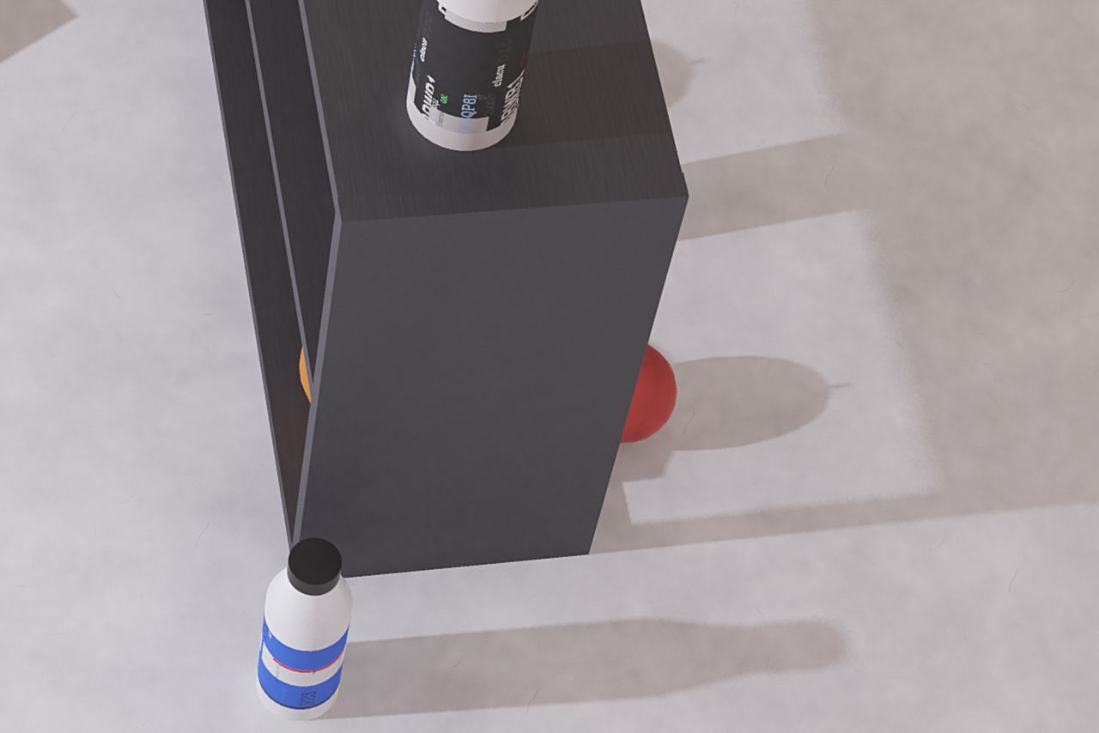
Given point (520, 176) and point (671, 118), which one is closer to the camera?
point (520, 176)

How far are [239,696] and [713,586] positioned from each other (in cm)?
30.1

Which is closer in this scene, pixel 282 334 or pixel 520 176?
pixel 520 176

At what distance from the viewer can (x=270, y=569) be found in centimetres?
206.1

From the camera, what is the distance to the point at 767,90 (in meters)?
2.306

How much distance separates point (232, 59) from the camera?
2.243 metres

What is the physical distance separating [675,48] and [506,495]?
0.435 metres

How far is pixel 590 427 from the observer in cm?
196.1

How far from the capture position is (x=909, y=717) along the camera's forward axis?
2.063m

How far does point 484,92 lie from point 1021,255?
2.084 feet

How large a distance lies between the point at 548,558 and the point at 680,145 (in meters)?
0.334

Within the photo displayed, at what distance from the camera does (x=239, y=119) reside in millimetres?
2218

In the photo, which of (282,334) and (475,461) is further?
(282,334)

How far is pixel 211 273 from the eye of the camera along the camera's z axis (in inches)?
85.43

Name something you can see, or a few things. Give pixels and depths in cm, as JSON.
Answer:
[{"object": "bottle", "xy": [304, 633], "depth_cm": 191.9}]

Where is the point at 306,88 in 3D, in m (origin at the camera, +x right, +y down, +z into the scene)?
(-0.143, -0.164, 2.009)

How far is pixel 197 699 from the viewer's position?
2.008 m

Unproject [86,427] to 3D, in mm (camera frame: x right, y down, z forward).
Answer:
(-285, 38, 2097)
